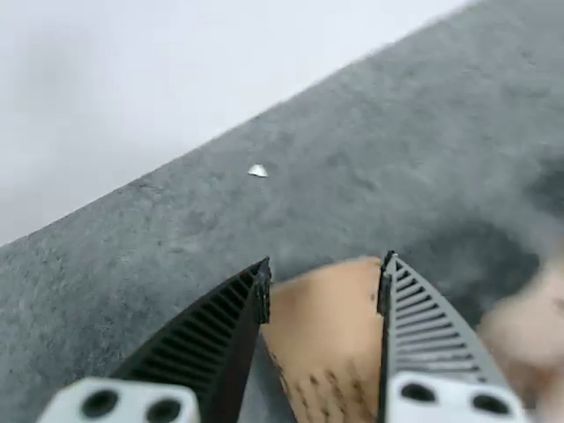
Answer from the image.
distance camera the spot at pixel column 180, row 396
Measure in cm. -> 7.4
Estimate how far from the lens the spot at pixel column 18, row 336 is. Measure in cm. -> 28.5
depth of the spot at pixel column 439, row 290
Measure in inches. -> 9.0
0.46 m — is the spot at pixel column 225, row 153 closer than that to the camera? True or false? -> True
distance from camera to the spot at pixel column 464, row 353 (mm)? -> 84
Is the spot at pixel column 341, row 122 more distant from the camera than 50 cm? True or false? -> False
